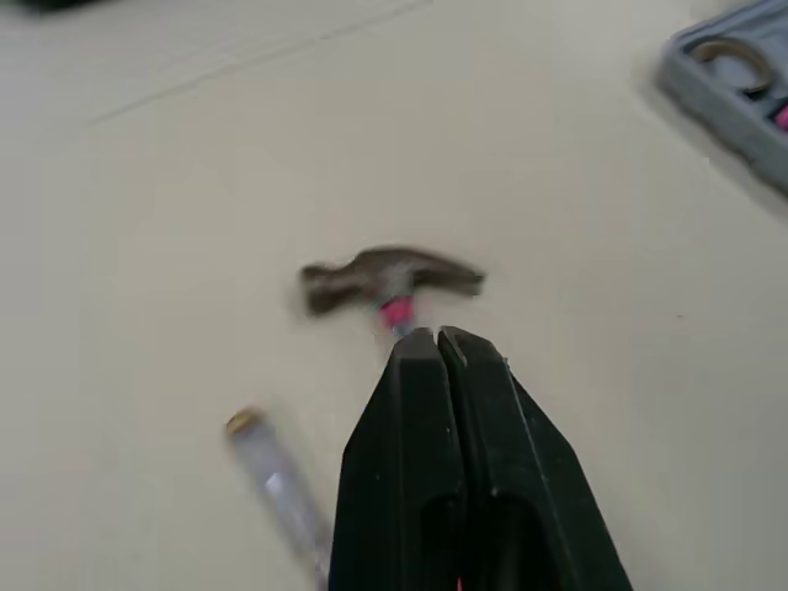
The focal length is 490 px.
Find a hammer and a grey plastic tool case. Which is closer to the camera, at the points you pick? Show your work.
Hammer: at (384, 276), depth ≈ 19.5 cm
Grey plastic tool case: at (736, 117), depth ≈ 23.1 cm
Comparison: 19.5 < 23.1
Answer: hammer
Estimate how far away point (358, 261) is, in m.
0.198
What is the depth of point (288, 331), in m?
0.198
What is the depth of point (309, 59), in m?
0.277
